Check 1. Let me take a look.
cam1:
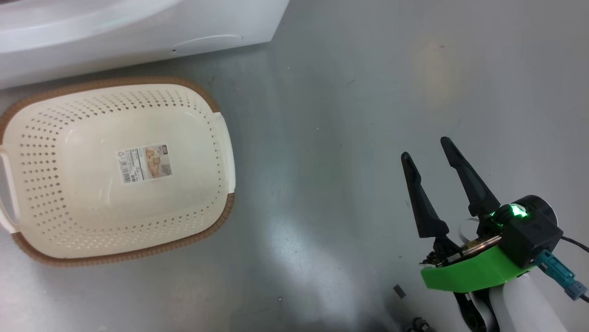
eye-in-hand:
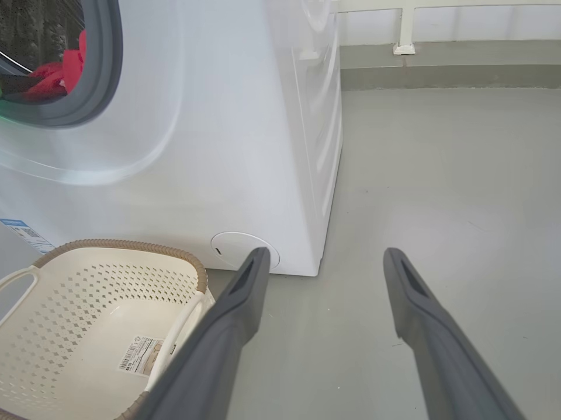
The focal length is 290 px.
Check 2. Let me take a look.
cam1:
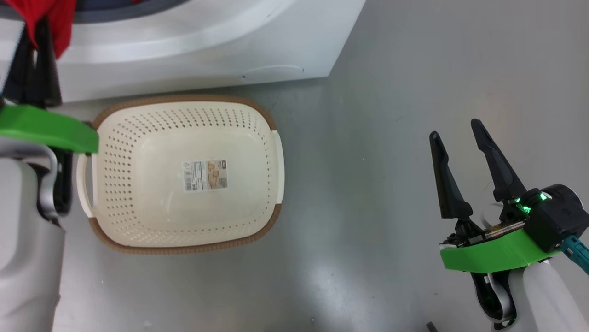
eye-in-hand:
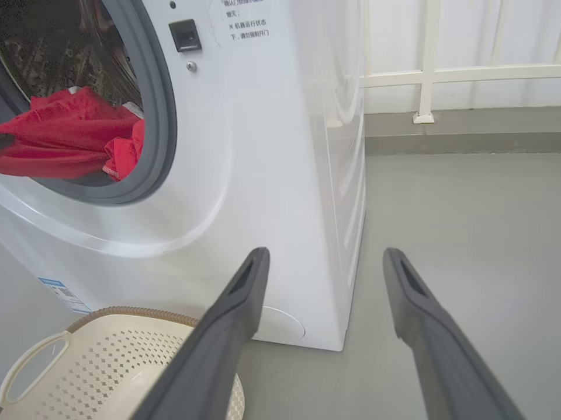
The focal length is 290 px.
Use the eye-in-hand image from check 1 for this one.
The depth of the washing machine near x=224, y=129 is 30 centimetres.
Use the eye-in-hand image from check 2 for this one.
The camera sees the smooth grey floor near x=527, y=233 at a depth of 57 centimetres.
